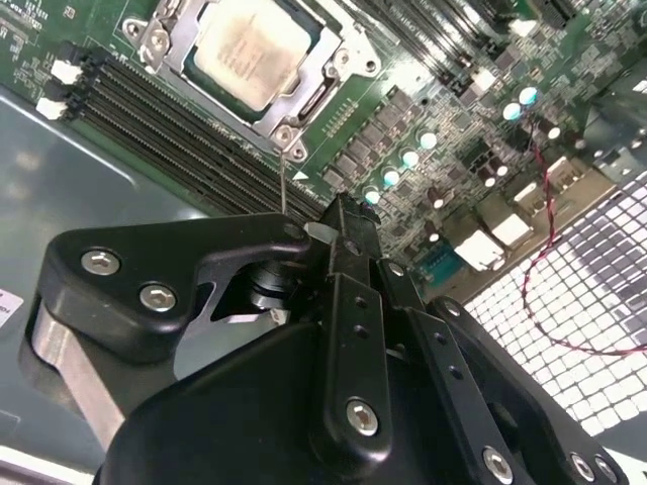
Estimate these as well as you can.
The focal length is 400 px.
Operator: the depth at the surface at column 304, row 275? Answer in cm. A rough figure will do. Write numbers in words.
Robot: eleven centimetres
Operator: checking depth order, the surface at column 172, row 82 or the surface at column 44, row 425 nearer the camera?
Robot: the surface at column 44, row 425
Operator: I want the one farther from the camera, the surface at column 121, row 399 or the surface at column 497, row 117.
Robot: the surface at column 497, row 117
Operator: depth of the surface at column 618, row 108
Answer in cm. A rough figure will do. Write numbers in words.
Robot: eighteen centimetres
Operator: What's the camera depth reading for the surface at column 476, row 265? Answer in cm. A rough figure will do. Write numbers in words.
Robot: twenty-one centimetres
Operator: How much distance lies between the surface at column 618, row 108 and the surface at column 304, row 275, point to point? Answer in cm. A rough figure will do. Write numbers in words.
Robot: seventeen centimetres
Operator: Distance from the surface at column 476, row 265 to the surface at column 497, row 117? Answer in cm. A rough figure will do. Write numbers in words.
Robot: eight centimetres
